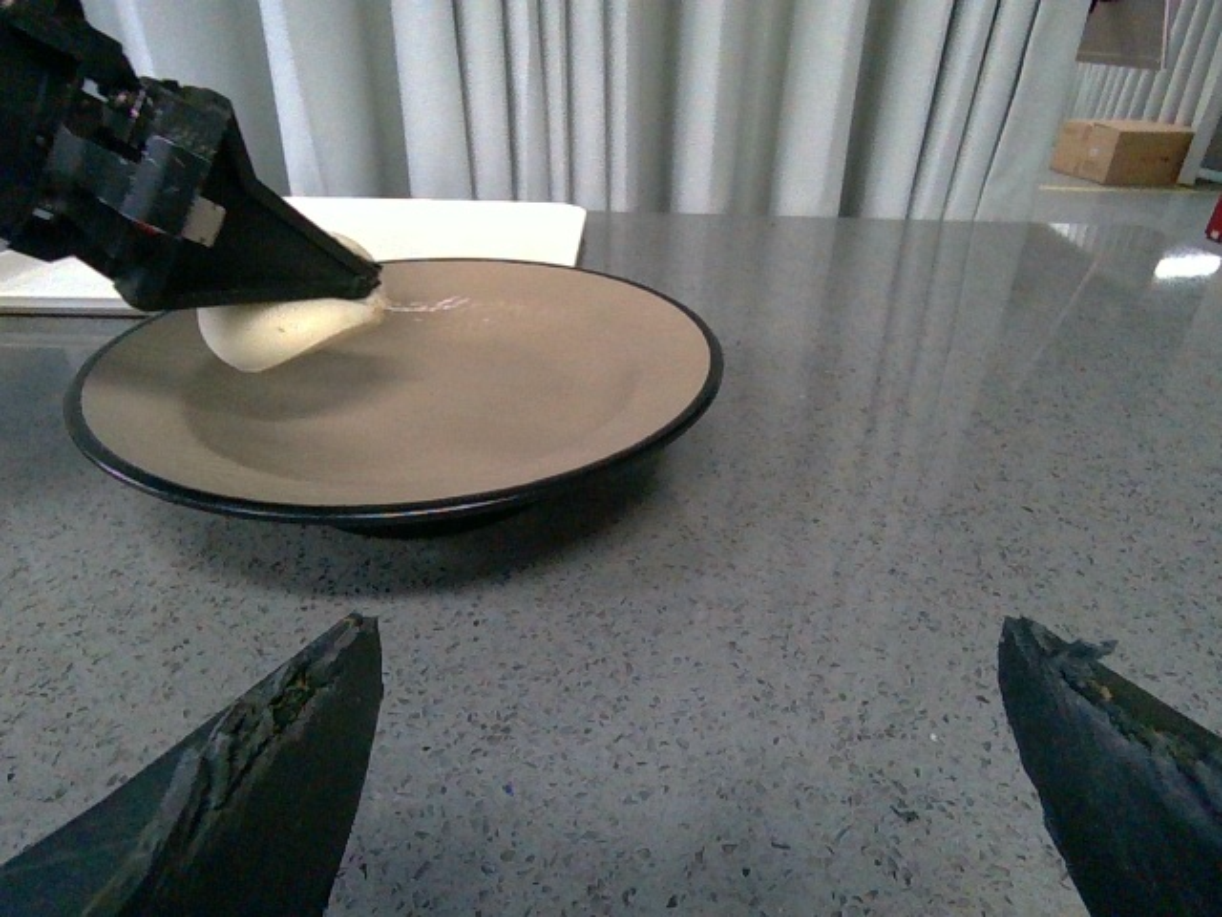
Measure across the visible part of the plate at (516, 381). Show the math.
Physical span ≈ 20.4 cm
Edge pixels: (69, 424), (721, 362)
Span in the image = √((721 - 69)² + (424 - 362)²) = 655 px
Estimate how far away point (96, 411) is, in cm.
22.6
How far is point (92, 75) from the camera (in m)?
0.201
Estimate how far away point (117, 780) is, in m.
0.176
